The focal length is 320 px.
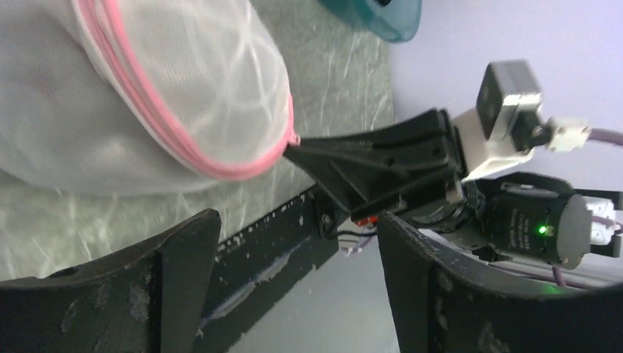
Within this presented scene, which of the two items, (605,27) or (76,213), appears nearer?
(76,213)

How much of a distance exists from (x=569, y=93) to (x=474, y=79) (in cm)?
15.4

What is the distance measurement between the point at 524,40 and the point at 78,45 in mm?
652

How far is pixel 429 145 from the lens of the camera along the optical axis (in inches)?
8.88

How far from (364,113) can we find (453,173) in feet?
1.210

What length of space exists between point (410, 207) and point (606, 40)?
50.9 cm

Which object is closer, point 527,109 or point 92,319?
point 92,319

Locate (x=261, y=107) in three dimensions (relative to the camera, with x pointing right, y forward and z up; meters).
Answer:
(-0.031, 0.204, 0.046)

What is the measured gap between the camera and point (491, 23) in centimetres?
56.6

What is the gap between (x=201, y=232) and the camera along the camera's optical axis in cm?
12.4

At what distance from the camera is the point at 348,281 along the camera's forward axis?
56.3 cm

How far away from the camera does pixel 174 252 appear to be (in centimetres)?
9.9

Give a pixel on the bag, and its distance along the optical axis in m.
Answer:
(146, 95), 0.145 m

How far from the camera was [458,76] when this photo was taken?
0.629m

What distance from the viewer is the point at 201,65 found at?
159mm

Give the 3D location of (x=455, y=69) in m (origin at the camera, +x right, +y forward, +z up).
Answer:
(0.289, 0.627, 0.217)

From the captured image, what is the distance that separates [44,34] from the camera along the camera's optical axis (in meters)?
0.142

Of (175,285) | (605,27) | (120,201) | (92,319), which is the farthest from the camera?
(605,27)
